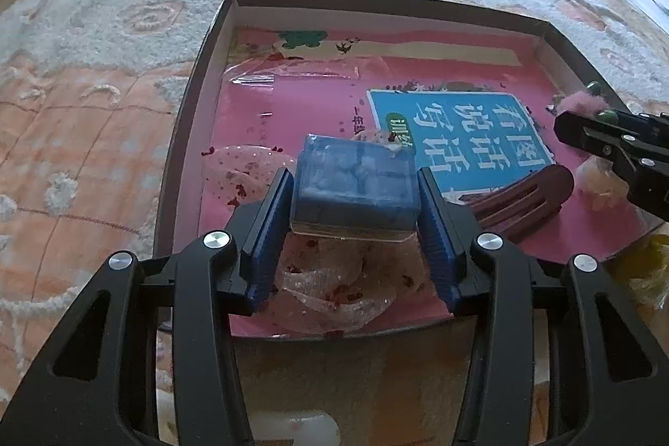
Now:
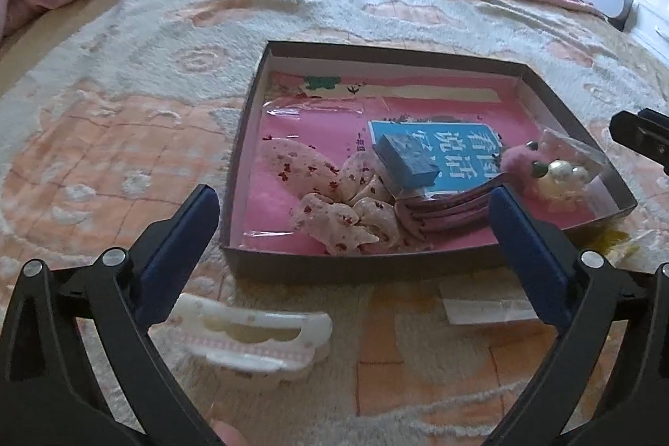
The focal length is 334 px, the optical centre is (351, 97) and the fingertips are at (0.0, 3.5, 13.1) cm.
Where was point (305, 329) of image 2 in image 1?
[298, 439]
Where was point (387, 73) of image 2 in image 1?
[385, 26]
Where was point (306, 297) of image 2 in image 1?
[293, 367]
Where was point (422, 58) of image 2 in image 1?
[426, 7]
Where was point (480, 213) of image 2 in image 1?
[527, 219]
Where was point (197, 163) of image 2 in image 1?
[135, 159]
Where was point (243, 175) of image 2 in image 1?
[189, 182]
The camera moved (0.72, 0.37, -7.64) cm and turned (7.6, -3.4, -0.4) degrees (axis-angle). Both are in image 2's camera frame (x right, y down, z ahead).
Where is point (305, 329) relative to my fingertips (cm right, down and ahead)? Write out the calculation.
Match in image 1: (298, 439)
Lens distortion: too large to triangulate
Depth ≈ 11.9 cm
Right of the camera ≈ -2.0 cm
Down from the camera ≈ 10.1 cm
Offset = (right, down, depth) - fingertips = (-2.0, 10.1, 11.9) - (0.0, 3.5, 13.1) = (-2.0, 6.6, -1.2) cm
Between the fingers? no
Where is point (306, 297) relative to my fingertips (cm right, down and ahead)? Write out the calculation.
Match in image 1: (293, 367)
Lens distortion: too large to triangulate
Depth ≈ 15.6 cm
Right of the camera ≈ -2.4 cm
Down from the camera ≈ 10.8 cm
Offset = (right, down, depth) - fingertips = (-2.4, 10.8, 15.6) - (0.0, 3.5, 13.1) = (-2.4, 7.3, 2.5) cm
Between the fingers? no
